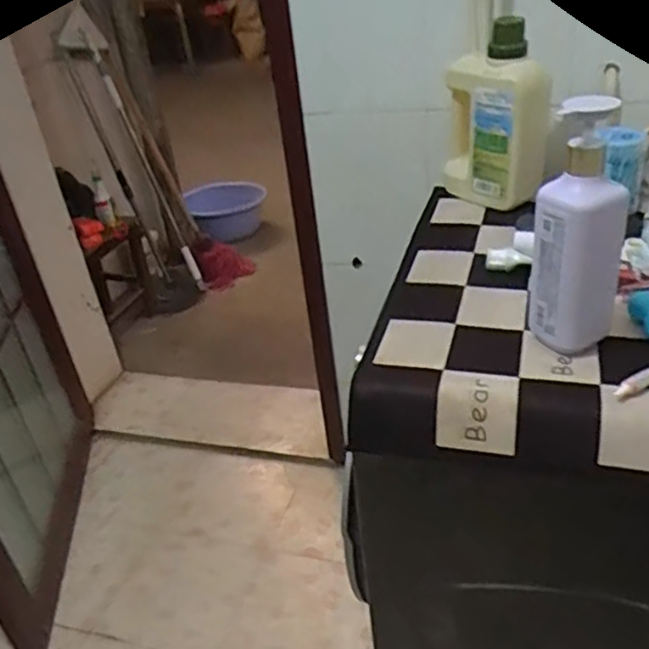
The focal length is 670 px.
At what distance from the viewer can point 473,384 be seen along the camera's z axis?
69.9 cm

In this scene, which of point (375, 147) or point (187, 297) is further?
point (187, 297)

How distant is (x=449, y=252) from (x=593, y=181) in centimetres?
32.4

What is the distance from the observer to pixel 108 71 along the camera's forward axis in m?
2.204

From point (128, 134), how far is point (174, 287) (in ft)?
1.926

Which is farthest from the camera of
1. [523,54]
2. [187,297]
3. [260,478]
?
[187,297]

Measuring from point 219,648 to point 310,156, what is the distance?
1.016 m

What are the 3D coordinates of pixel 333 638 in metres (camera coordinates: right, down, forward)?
(0.019, 0.628, 1.324)

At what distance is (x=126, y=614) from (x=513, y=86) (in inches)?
50.98

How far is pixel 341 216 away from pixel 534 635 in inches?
32.96

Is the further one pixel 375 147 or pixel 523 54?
pixel 375 147

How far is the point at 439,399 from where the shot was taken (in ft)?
2.291

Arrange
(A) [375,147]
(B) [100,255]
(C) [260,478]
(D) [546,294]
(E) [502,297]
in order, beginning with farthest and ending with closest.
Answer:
1. (B) [100,255]
2. (C) [260,478]
3. (A) [375,147]
4. (E) [502,297]
5. (D) [546,294]

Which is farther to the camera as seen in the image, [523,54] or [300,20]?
[300,20]

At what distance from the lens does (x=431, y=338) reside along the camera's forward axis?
30.52 inches

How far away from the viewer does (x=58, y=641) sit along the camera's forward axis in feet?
4.598

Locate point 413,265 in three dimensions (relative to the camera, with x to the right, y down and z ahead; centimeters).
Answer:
(12.4, -8.1, 92.9)

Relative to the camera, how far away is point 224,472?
5.785ft

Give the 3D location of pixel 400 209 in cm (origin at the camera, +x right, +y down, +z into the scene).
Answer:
(15.3, -23.0, 134.6)

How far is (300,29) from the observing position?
1160mm

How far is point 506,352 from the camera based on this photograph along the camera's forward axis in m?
0.745

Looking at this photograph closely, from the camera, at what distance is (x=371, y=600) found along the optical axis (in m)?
0.952

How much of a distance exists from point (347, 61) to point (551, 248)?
0.667m
